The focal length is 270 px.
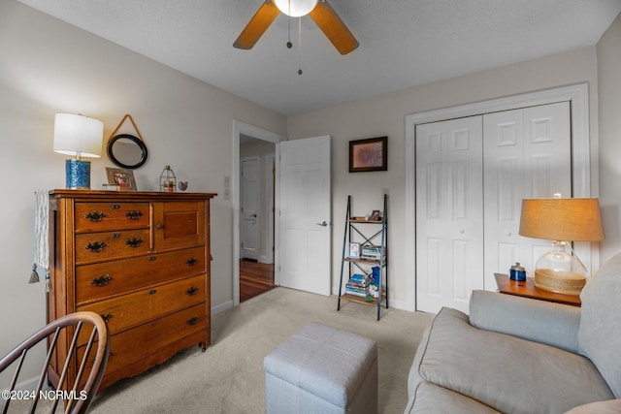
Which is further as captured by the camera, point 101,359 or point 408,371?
point 408,371

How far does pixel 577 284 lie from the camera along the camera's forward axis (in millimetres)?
1685

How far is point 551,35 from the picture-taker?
6.53ft

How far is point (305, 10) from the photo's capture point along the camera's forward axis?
1315mm

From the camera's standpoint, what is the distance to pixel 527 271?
2377 millimetres

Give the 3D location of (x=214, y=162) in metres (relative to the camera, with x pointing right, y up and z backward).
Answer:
(-1.00, 0.47, -2.82)

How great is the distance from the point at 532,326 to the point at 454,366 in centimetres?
60

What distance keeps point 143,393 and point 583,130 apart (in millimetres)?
3704

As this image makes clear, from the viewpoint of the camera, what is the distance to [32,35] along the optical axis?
1699 millimetres

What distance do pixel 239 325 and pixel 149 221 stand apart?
134cm

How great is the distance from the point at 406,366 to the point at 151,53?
3.16 meters

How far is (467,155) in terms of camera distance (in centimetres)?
262

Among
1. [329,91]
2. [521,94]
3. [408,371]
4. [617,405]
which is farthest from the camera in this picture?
[329,91]

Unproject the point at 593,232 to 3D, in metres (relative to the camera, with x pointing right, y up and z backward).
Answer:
(1.66, -0.15, -1.58)

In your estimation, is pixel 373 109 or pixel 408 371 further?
pixel 373 109

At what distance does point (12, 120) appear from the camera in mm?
1632

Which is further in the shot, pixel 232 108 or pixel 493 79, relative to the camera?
pixel 232 108

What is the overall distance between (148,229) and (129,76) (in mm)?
1321

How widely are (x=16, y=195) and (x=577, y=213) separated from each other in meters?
3.40

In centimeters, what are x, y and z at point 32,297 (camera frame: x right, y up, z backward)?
(-176, -57, -170)

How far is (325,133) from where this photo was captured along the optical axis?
11.4 feet

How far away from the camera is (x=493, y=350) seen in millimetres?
1192

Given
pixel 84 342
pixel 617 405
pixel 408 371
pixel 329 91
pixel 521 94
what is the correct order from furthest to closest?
1. pixel 329 91
2. pixel 521 94
3. pixel 408 371
4. pixel 84 342
5. pixel 617 405
